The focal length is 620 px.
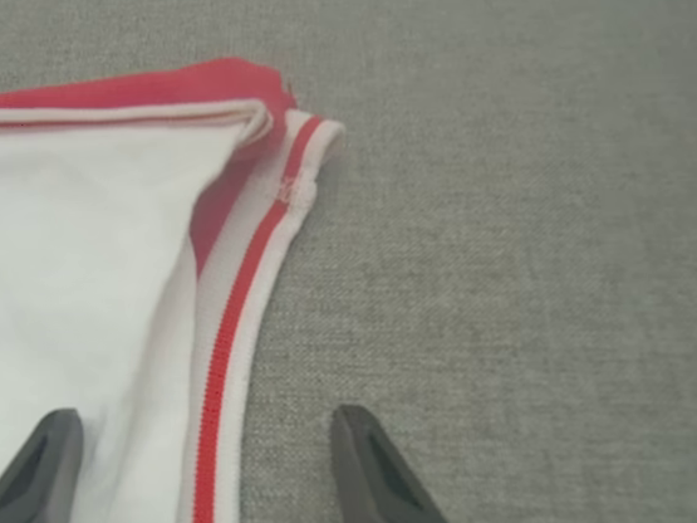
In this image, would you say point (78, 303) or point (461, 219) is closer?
point (78, 303)

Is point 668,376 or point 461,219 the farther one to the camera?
point 461,219

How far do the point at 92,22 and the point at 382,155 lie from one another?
10.7cm

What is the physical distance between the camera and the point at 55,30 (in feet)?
0.61

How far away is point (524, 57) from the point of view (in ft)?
0.58

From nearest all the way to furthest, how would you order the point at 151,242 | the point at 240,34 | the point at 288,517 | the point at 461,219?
the point at 288,517, the point at 151,242, the point at 461,219, the point at 240,34

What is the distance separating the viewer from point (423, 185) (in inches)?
5.69

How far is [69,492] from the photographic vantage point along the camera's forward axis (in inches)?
3.30

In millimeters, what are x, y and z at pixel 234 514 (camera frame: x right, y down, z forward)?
(-17, 40, 93)

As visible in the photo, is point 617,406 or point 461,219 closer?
point 617,406

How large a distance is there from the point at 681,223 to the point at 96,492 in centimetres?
12.4

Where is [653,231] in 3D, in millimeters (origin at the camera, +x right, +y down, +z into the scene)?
(58, -5, 139)

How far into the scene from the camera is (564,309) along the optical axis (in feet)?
0.41

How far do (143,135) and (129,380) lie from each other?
5.1 cm

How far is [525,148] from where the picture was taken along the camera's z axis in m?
0.15

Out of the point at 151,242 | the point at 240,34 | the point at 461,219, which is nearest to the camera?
the point at 151,242

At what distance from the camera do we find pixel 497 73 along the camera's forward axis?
0.563 ft

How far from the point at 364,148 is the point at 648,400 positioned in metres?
0.08

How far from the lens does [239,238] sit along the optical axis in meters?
0.13

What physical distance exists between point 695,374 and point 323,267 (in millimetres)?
66

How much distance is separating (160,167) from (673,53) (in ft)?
0.44

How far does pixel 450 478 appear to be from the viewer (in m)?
0.10

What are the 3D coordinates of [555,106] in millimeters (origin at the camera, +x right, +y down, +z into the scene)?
(46, -34, 164)
